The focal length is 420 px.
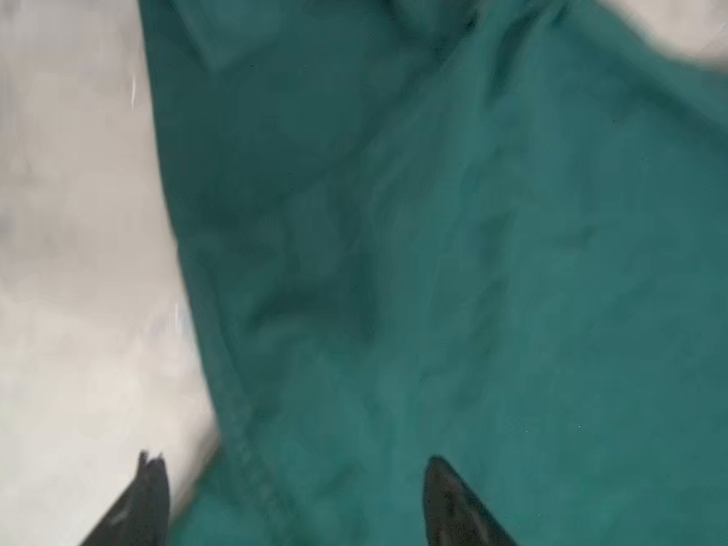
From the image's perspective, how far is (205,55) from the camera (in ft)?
0.581

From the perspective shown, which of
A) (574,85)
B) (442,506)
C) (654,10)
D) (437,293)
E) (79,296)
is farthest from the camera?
(654,10)

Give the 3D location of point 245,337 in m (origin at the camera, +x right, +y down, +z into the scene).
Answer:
(-0.052, 0.025, 0.176)

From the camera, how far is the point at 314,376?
18.2 centimetres

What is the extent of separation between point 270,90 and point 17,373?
0.153 m

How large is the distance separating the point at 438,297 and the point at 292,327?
0.067 m

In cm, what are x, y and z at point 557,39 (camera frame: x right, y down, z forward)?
(9.5, -11.0, 22.1)

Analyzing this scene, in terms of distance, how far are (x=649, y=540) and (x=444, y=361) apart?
11.3 cm

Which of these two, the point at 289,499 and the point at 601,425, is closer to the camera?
the point at 289,499

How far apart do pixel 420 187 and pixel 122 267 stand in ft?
0.445

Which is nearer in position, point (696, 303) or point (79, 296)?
point (79, 296)

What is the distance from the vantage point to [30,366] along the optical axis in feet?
0.502

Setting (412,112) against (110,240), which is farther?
(412,112)

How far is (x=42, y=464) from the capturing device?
153mm

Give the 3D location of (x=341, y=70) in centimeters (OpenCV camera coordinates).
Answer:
(-1.2, -9.0, 19.3)

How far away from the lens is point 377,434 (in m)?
0.187

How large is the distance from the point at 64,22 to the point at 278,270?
0.141 metres

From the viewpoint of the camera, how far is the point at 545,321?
0.208m

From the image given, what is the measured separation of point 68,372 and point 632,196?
26.7cm

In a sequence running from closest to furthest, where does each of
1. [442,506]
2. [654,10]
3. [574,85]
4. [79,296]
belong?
[442,506]
[79,296]
[574,85]
[654,10]

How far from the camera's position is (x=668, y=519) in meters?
0.216

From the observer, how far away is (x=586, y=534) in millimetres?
206

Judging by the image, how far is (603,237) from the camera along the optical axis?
0.220m
